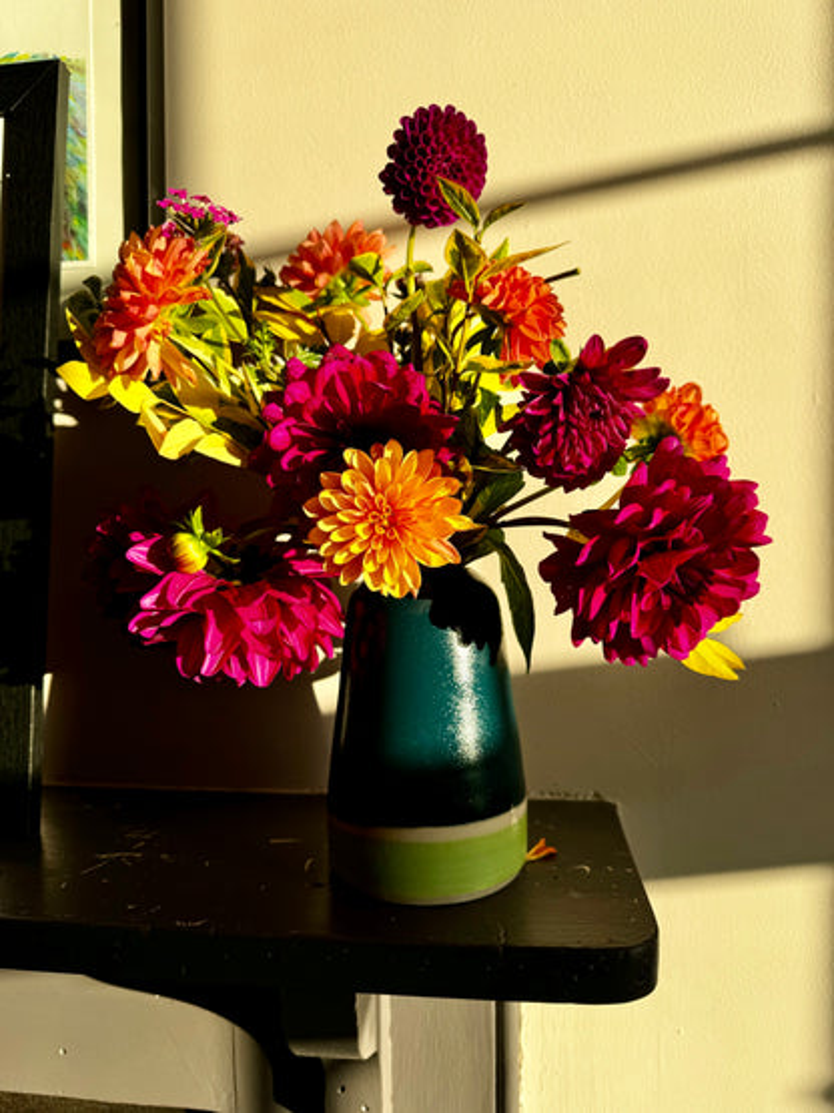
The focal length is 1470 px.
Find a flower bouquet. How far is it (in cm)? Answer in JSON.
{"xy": [397, 436], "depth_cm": 84.9}
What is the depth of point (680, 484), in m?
0.853
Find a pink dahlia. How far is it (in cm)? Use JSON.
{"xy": [660, 558], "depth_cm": 82.7}
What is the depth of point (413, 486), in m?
0.830
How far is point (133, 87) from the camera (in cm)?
116.5
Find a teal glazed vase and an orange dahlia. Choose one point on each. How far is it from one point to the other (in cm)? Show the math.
Teal glazed vase: at (428, 747), depth ≈ 91.9 cm
Orange dahlia: at (385, 518), depth ≈ 83.3 cm
Gap in the image plane ≈ 14.3 cm
Depth gap = 91.9 − 83.3 = 8.6 cm
Distance = √(gap in the image plane² + depth gap²) = √(14.3² + 8.6²) = 16.7 cm
